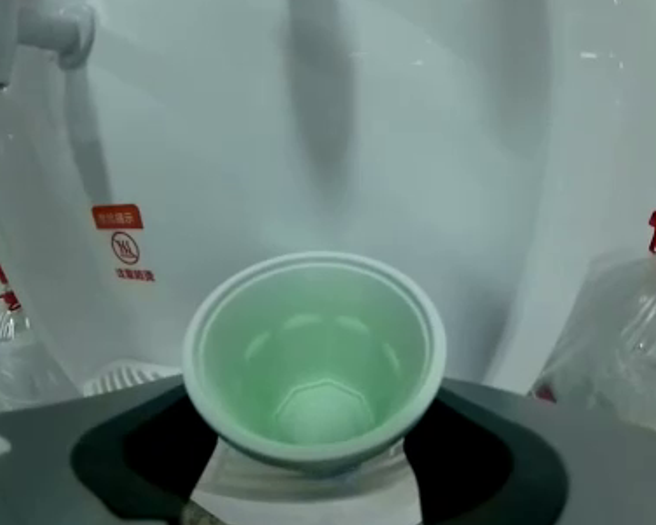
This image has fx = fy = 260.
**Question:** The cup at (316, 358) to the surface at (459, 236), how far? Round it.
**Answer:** About 0.08 m.

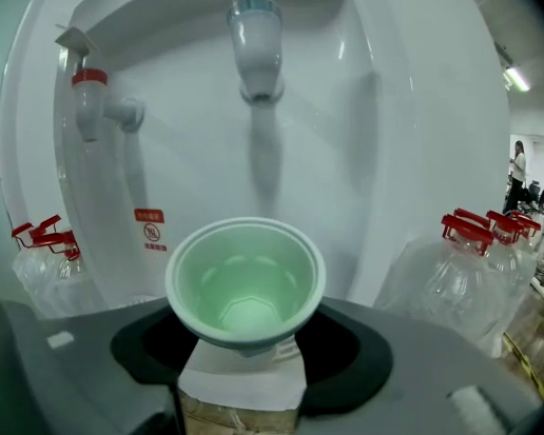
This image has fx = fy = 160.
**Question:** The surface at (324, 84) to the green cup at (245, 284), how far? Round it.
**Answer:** About 0.14 m.

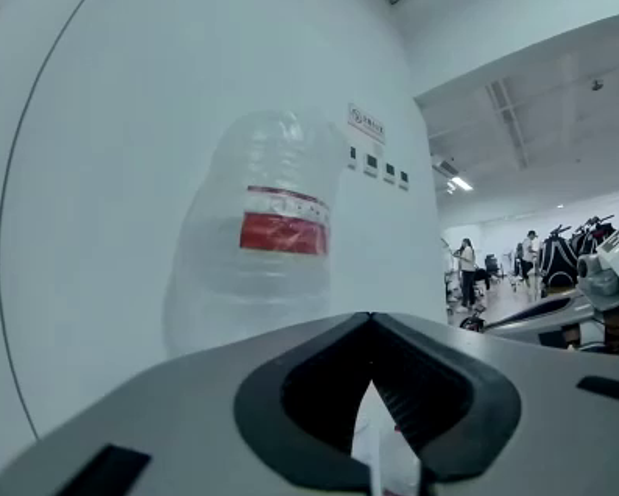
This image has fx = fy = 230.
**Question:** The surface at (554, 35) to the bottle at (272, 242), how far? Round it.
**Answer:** About 1.83 m.

